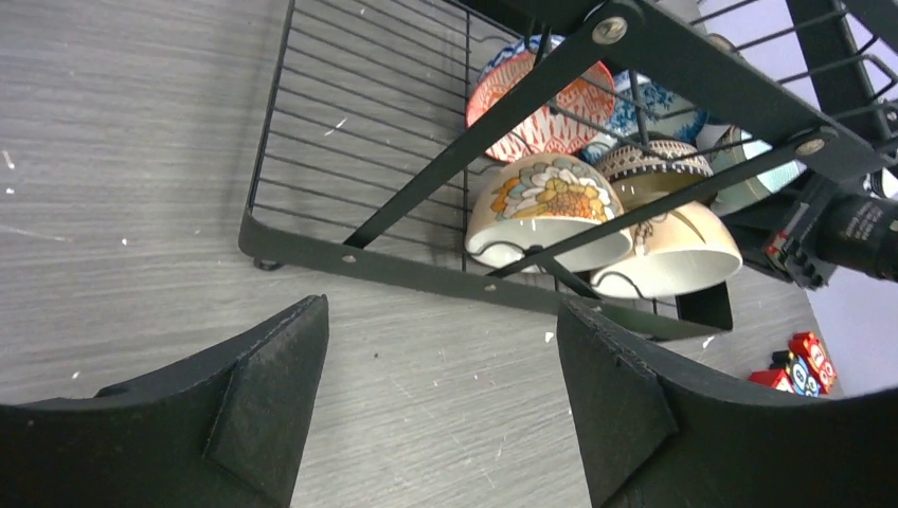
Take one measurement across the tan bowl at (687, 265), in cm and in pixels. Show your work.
Physical size ≈ 10.5 cm
Opposite edges: (596, 288), (728, 233)
Size in the image = √((728 − 596)² + (288 − 233)²) = 143 px
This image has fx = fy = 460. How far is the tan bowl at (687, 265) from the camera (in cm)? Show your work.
Depth = focal length × physical size ÷ size in the image = 460 × 10.5 ÷ 143 = 33.8 cm
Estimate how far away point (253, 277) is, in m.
0.283
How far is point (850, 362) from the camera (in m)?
0.642
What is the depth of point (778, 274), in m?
0.382
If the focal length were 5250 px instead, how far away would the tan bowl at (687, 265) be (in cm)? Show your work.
Depth = focal length × physical size ÷ size in the image = 5250 × 10.5 ÷ 143 = 385.5 cm
